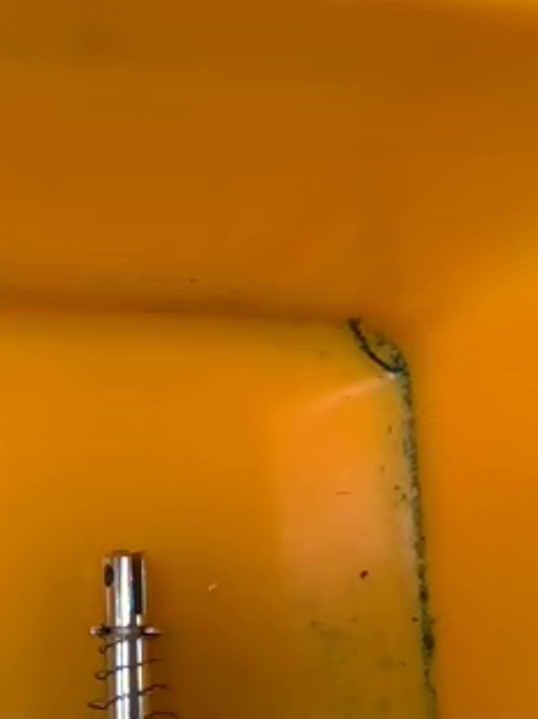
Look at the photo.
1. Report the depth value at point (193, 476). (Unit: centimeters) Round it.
12 cm
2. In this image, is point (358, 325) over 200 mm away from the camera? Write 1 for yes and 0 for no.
0
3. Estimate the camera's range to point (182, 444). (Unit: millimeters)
124 mm
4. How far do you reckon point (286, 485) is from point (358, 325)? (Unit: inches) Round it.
1 in
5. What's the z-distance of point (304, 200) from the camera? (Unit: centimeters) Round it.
10 cm
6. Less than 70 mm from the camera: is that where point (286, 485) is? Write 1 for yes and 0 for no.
0
